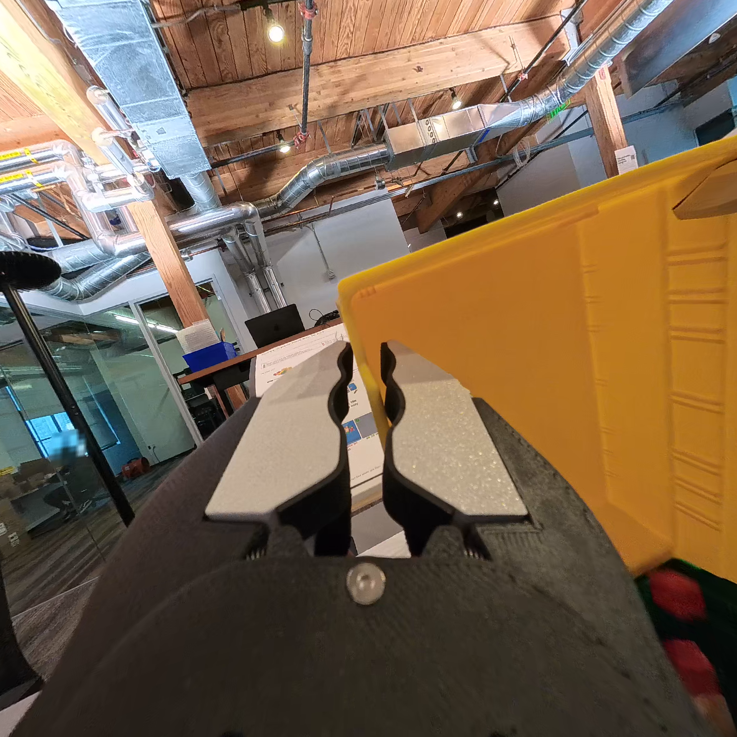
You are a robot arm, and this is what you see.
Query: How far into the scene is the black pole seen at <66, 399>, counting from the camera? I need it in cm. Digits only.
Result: 144.5
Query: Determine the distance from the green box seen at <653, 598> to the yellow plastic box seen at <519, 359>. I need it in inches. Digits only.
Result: 8.5
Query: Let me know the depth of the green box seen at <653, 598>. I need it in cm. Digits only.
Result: 23.3
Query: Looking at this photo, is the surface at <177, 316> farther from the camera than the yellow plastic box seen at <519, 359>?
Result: yes
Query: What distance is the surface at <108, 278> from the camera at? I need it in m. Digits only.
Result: 3.129
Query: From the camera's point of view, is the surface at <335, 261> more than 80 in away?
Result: yes
